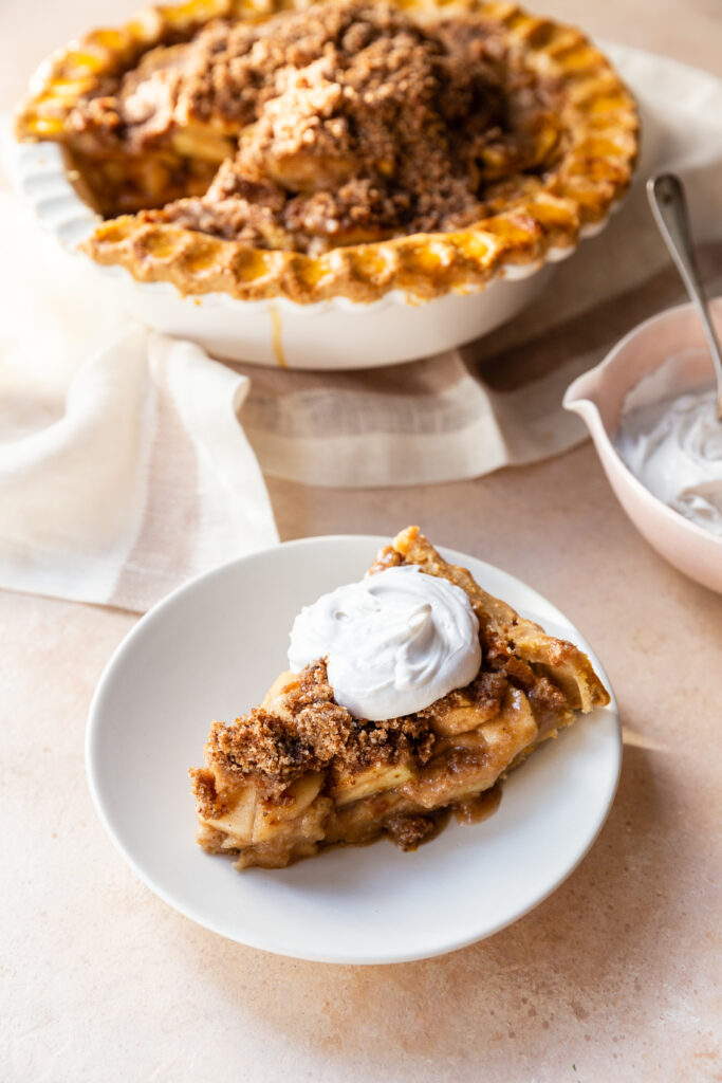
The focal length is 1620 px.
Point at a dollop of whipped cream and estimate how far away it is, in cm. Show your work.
Pixel: (390, 642)
Opposite edges: (290, 646), (477, 636)
Span in the image = √((477 − 290)² + (646 − 636)²) = 187 px
Real span ≈ 6.5 cm
Distance from the camera = focal length × real span ÷ span in the image = 1620 × 6.5 ÷ 187 = 56.3 cm
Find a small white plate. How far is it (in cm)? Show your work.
Pixel: (336, 883)
Opposite edges: (98, 687), (567, 874)
Span in the image = √((567 − 98)² + (874 − 687)²) = 505 px
Real span ≈ 17.2 cm
Distance from the camera = focal length × real span ÷ span in the image = 1620 × 17.2 ÷ 505 = 55.2 cm
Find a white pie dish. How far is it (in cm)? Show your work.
Pixel: (280, 315)
Opposite edges: (38, 220), (493, 328)
Span in the image = √((493 − 38)² + (328 − 220)²) = 468 px
Real span ≈ 20.6 cm
Distance from the camera = focal length × real span ÷ span in the image = 1620 × 20.6 ÷ 468 = 71.3 cm
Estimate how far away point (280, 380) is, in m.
0.759
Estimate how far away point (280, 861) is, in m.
0.545
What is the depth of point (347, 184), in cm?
72.1
